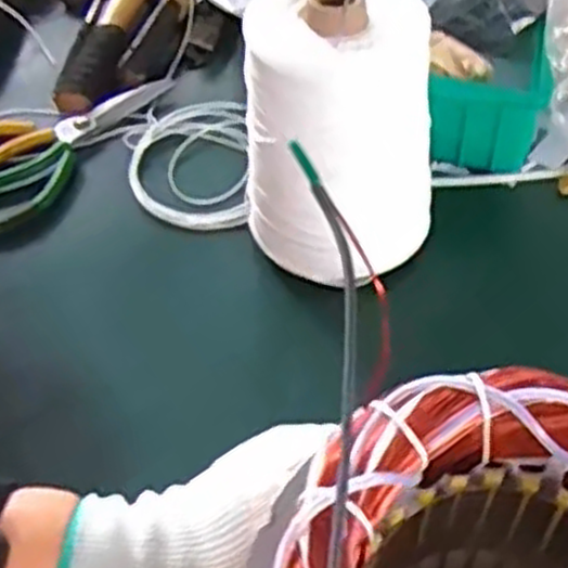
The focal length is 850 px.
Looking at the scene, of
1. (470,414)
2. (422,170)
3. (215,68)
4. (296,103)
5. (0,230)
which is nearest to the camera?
(470,414)

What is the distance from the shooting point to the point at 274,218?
0.510m

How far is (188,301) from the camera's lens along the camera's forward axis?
0.537 metres

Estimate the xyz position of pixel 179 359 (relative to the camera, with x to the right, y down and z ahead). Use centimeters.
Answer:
(-6.2, 4.5, 52.1)

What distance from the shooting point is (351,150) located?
0.458 metres

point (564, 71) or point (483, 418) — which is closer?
point (483, 418)

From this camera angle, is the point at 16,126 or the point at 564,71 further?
the point at 16,126

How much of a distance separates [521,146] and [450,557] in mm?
337

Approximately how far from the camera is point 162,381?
514mm

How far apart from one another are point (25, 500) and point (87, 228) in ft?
0.783

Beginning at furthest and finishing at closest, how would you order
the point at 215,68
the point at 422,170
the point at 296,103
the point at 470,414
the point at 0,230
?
the point at 215,68 → the point at 0,230 → the point at 422,170 → the point at 296,103 → the point at 470,414

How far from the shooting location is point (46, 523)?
0.348 metres

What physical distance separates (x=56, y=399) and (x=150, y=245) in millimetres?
118

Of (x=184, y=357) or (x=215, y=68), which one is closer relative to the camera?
(x=184, y=357)

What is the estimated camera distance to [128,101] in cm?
64.1

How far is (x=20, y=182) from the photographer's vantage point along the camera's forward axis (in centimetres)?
60.0

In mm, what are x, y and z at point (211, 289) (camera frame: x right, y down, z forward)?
(-45, 3, 543)

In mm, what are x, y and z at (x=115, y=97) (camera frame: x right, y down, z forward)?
(-125, -140, 640)

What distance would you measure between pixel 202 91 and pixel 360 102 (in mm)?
263

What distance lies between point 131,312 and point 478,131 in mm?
257

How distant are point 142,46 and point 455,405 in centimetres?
49.1

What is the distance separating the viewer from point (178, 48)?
0.679 meters

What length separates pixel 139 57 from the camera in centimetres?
65.6
